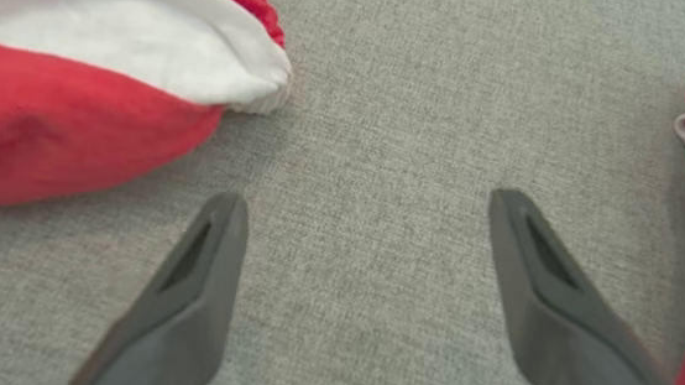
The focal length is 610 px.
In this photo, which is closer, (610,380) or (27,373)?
(610,380)

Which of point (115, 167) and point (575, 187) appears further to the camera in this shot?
point (575, 187)

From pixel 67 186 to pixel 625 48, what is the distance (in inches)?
7.34

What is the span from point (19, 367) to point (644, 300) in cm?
14.4

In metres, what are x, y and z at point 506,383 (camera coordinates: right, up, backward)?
(0.036, -0.042, -0.137)

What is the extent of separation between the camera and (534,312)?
0.085 m

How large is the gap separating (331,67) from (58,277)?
0.094 m

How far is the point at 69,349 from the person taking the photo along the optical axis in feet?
0.412

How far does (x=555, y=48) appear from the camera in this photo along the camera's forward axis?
20.6cm

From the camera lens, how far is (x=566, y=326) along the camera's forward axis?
0.265ft

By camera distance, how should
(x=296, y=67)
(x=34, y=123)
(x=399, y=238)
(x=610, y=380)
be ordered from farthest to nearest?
(x=296, y=67) > (x=399, y=238) > (x=34, y=123) > (x=610, y=380)

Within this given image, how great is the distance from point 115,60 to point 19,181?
33mm

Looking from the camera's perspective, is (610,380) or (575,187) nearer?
(610,380)

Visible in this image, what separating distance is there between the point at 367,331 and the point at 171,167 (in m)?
0.062

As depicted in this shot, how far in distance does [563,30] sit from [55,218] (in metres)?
0.174

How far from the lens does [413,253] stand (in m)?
0.150

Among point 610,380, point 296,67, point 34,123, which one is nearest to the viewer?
point 610,380

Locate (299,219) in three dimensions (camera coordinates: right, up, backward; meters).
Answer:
(-0.010, -0.007, -0.150)

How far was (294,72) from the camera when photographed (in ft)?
0.581

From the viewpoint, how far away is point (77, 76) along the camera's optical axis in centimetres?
11.7

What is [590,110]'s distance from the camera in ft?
0.625

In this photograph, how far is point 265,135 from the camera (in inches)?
6.39

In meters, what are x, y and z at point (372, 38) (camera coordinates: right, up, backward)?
(0.010, 0.049, -0.191)
